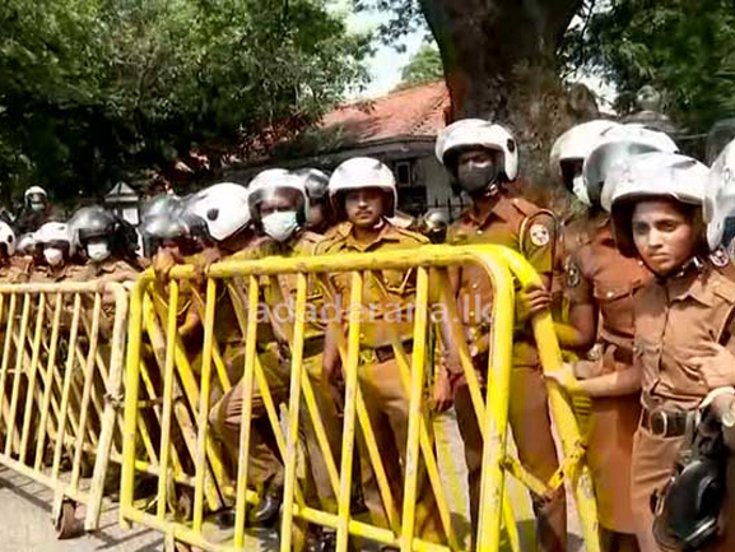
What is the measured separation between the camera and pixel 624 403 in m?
3.36

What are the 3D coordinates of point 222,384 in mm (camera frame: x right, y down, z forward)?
(-674, 502, 4912)

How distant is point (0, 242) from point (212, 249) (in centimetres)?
415

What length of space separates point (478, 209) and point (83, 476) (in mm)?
3691

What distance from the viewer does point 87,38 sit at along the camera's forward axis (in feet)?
65.9

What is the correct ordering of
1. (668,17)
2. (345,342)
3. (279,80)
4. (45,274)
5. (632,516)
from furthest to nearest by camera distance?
(279,80) > (668,17) > (45,274) > (345,342) > (632,516)

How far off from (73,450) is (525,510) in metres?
2.97

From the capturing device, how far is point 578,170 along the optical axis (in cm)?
409

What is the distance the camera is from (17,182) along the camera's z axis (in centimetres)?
1964

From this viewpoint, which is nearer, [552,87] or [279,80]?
[552,87]

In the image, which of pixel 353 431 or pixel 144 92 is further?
pixel 144 92

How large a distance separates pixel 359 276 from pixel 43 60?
15374 millimetres

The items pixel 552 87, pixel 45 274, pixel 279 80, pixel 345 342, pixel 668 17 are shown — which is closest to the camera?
pixel 345 342

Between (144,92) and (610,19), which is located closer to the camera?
(610,19)

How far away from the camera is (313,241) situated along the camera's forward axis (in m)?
4.94

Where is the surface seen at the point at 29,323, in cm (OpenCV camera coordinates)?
(-209, 29, 658)

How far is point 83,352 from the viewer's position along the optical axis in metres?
6.47

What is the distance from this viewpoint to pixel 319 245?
454 centimetres

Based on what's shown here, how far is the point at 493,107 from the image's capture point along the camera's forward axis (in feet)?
32.8

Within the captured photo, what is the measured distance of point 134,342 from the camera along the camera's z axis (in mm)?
4953

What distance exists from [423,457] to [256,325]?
0.96m

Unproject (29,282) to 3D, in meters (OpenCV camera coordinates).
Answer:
(-2.20, 0.04, 6.91)

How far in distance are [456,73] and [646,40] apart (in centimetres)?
666
